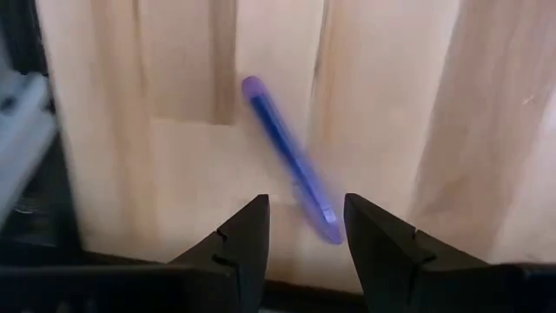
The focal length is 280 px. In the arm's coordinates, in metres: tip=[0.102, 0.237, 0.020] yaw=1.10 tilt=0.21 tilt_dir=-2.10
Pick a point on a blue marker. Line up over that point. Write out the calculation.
Blue marker: pixel (287, 156)
Where the gripper would land: (321, 165)
Offset right in the picture ≈ -0.018 m
Offset up in the picture ≈ 0.004 m
Picture right, in the arm's axes = (cos(yaw), sin(yaw)) = (cos(1.10), sin(1.10)) = (0.454, 0.891)
Picture up, in the arm's axes = (-sin(yaw), cos(yaw)) = (-0.891, 0.454)
Move = offset right · picture right + offset up · picture up = -0.018 · (0.454, 0.891) + 0.004 · (-0.891, 0.454) = (-0.012, -0.014) m
Goal = tip + move = (0.102, 0.237) + (-0.012, -0.014) = (0.090, 0.223) m
Distance to move = √((-0.012)² + (-0.014)²) = 0.018 m
Lined up already (within 0.02 m)? 0.018 < 0.02, so yes
